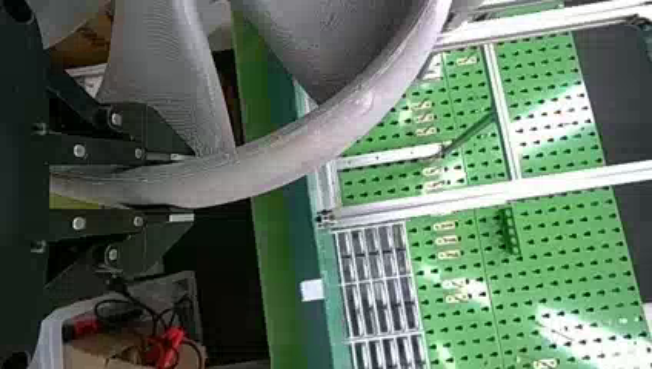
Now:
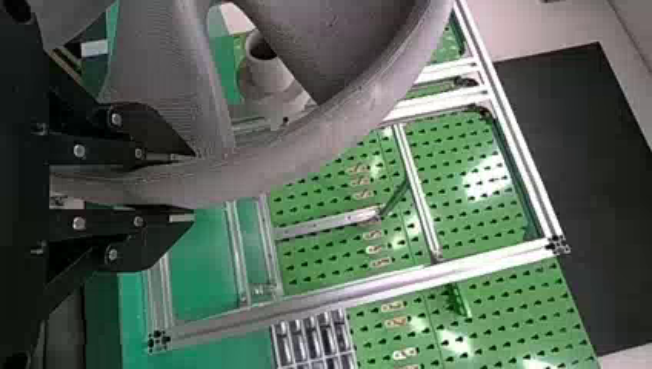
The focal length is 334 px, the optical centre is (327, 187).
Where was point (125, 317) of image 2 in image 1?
[310, 191]
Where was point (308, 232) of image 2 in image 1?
[368, 164]
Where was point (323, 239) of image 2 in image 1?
[383, 172]
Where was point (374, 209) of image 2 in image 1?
[436, 146]
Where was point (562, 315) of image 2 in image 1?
[613, 262]
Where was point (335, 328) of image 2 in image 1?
[397, 254]
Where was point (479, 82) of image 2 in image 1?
out of view
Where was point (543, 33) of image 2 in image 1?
out of view
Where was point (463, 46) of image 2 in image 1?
out of view
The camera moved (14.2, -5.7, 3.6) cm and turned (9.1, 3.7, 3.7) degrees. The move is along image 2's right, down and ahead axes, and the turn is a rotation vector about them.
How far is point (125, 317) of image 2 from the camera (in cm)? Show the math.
Same point in image 1: (310, 191)
Lens distortion: small
With the camera's turn undone = (310, 191) rotated by (-9.1, -3.7, -3.7) degrees = (290, 247)
Disparity in x = 290 − 125 = 165 px
Pixels from centre = 290 − 327 = -37 px
Depth = (focal length × move right − pixels from centre × move ahead) ÷ disparity = (334 × 14.2 − (-37) × 3.6) ÷ 165 = (4742.8 − (-133.2)) ÷ 165 = 4876 ÷ 165 = 29.6 cm
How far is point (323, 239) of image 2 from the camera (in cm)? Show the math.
Same point in image 1: (383, 172)
Lens distortion: small
With the camera's turn undone = (383, 172) rotated by (-9.1, -3.7, -3.7) degrees = (362, 222)
Disparity in x = 362 − 323 = 39 px
Pixels from centre = 362 − 327 = 35 px
Depth = (focal length × move right − pixels from centre × move ahead) ÷ disparity = (334 × 14.2 − 35 × 3.6) ÷ 39 = (4742.8 − 126) ÷ 39 = 4616.8 ÷ 39 = 118.4 cm
